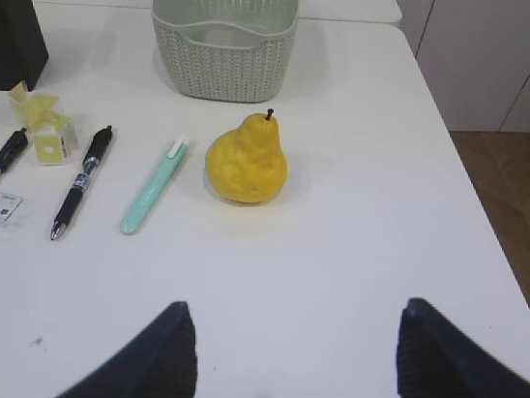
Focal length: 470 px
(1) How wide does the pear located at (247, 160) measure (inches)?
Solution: To grasp the pear located at (247, 160), the gripper must open about 3 in.
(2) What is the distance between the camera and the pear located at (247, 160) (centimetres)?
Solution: The camera sees the pear located at (247, 160) at a depth of 41 cm.
